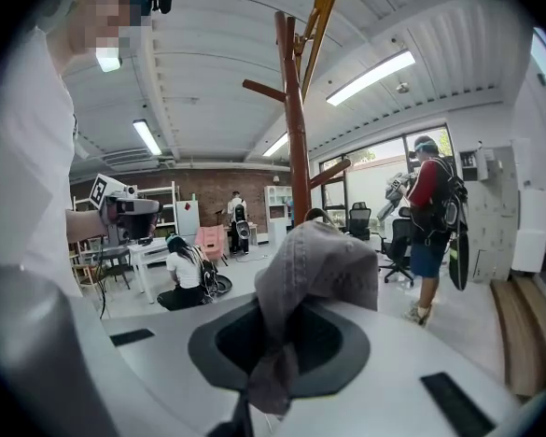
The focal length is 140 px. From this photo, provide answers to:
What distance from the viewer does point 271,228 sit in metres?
4.577

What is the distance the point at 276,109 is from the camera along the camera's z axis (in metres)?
2.154

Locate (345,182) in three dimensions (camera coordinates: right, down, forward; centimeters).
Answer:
(200.9, -101.3, 356.7)

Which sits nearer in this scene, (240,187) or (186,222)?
(186,222)

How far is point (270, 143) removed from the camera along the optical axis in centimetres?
347.2

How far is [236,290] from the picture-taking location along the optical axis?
1.895 m

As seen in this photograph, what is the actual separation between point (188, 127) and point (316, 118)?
2.577m

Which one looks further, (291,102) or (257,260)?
(257,260)

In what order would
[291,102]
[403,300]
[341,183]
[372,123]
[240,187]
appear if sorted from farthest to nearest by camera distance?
1. [240,187]
2. [341,183]
3. [372,123]
4. [403,300]
5. [291,102]

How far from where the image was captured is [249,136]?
308.3 centimetres

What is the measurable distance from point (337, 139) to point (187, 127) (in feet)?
11.560

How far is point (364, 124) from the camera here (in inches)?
96.64

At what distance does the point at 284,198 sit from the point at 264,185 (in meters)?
0.812

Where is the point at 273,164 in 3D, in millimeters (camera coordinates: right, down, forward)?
(-11, -1757, 4458)

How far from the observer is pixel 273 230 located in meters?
4.415

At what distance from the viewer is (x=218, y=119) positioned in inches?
89.58

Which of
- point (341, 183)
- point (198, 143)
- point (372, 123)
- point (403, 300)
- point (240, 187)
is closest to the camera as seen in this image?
point (403, 300)

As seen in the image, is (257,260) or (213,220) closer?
(257,260)

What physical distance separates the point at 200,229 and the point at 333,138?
411.4cm

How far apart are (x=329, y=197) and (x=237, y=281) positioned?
354.0cm

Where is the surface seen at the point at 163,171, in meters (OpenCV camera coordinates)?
(-3.133, -1.357, 3.418)

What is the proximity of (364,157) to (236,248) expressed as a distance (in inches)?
165.11

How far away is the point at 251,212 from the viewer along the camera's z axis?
4.529 meters
